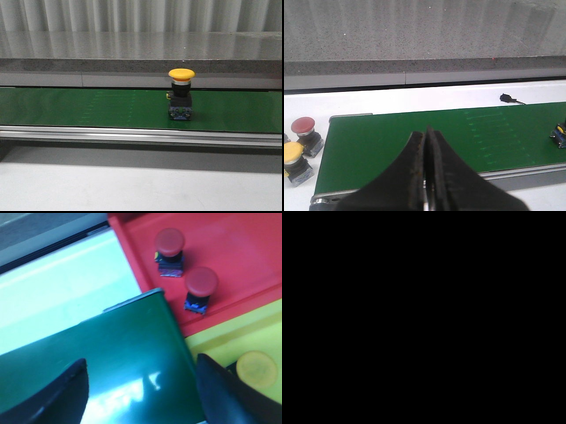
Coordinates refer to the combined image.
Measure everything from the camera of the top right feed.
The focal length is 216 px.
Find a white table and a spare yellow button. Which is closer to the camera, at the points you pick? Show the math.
White table: pixel (416, 98), depth ≈ 57.7 cm
Spare yellow button: pixel (293, 157), depth ≈ 33.5 cm
Compare the depths: 33.5 < 57.7
Closer: spare yellow button
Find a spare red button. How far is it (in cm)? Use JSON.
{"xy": [304, 132], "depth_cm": 37.8}
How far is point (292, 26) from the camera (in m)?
0.651
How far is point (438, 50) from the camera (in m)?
0.598
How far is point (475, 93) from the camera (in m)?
0.611
